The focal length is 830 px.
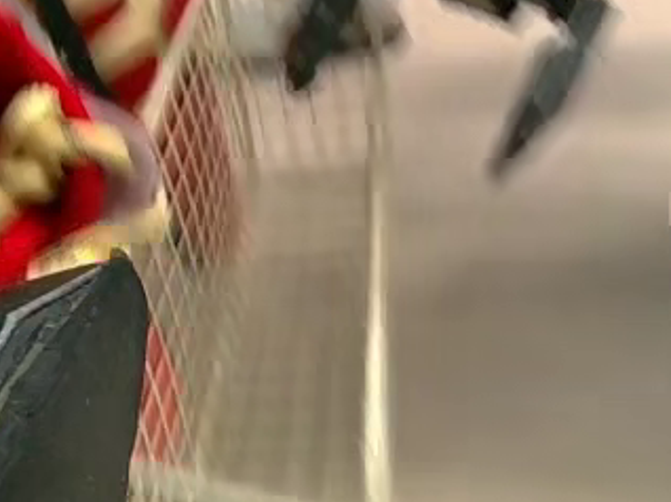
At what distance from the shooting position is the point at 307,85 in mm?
325

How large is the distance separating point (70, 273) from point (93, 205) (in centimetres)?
9.1

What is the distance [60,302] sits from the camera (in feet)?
0.26

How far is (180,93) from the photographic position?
294 mm

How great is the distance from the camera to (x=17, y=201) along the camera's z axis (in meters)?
0.17

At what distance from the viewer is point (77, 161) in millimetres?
172

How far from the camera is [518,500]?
0.933 ft

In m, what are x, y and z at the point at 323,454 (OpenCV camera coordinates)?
(-0.004, 0.075, 0.310)

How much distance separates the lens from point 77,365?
2.97 inches

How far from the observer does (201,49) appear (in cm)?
30.6

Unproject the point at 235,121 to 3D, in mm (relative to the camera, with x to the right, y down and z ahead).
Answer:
(-45, -59, 370)

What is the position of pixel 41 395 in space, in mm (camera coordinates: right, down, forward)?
(-24, 12, 68)

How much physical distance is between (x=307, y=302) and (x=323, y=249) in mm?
37

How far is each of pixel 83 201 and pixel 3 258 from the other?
0.02 metres

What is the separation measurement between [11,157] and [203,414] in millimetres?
185

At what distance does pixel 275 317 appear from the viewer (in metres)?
0.37
